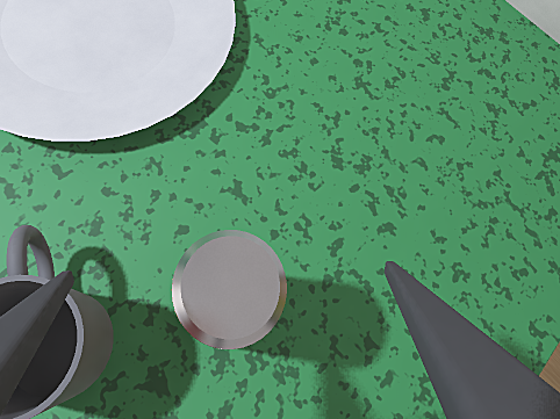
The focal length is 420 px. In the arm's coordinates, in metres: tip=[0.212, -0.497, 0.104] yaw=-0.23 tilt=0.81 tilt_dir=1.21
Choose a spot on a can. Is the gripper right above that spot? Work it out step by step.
Can: pixel (229, 289)
Going straight down, the gripper lands at: (220, 288)
Offset right in the image ≈ 0.004 m
Offset up in the image ≈ 0.000 m
Image right, in the arm's axes = (cos(yaw), sin(yaw)) = (cos(-0.23), sin(-0.23)) = (0.974, -0.228)
Image up, in the arm's axes = (-sin(yaw), cos(yaw)) = (0.228, 0.974)
Move = offset right × image right + offset up × image up = 0.004 × (0.974, -0.228) + 0.000 × (0.228, 0.974) = (0.004, -0.001) m
New position = tip + move = (0.212, -0.497) + (0.004, -0.001) = (0.216, -0.498) m
Distance to move = √(0.004² + (-0.001)²) = 0.004 m
Lined up (within 0.02 m)? 0.004 < 0.02, so yes
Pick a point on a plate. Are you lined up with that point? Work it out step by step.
Plate: pixel (74, 21)
Going straight down, the gripper lands at: (220, 288)
Offset right in the image ≈ -0.129 m
Offset up in the image ≈ 0.248 m
Image right, in the arm's axes = (cos(yaw), sin(yaw)) = (cos(-0.23), sin(-0.23)) = (0.974, -0.228)
Image up, in the arm's axes = (-sin(yaw), cos(yaw)) = (0.228, 0.974)
Move = offset right × image right + offset up × image up = -0.129 × (0.974, -0.228) + 0.248 × (0.228, 0.974) = (-0.069, 0.271) m
New position = tip + move = (0.212, -0.497) + (-0.069, 0.271) = (0.143, -0.226) m
Distance to move = √((-0.069)² + 0.271²) = 0.280 m
Lined up (within 0.02 m)? 0.280 ≥ 0.02, so no
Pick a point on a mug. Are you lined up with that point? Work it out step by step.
Mug: pixel (55, 341)
Going straight down, the gripper lands at: (220, 288)
Offset right in the image ≈ -0.103 m
Offset up in the image ≈ -0.020 m
Image right, in the arm's axes = (cos(yaw), sin(yaw)) = (cos(-0.23), sin(-0.23)) = (0.974, -0.228)
Image up, in the arm's axes = (-sin(yaw), cos(yaw)) = (0.228, 0.974)
Move = offset right × image right + offset up × image up = -0.103 × (0.974, -0.228) + (-0.020) × (0.228, 0.974) = (-0.105, 0.004) m
New position = tip + move = (0.212, -0.497) + (-0.105, 0.004) = (0.107, -0.493) m
Distance to move = √((-0.105)² + 0.004²) = 0.105 m
Lined up (within 0.02 m)? 0.105 ≥ 0.02, so no
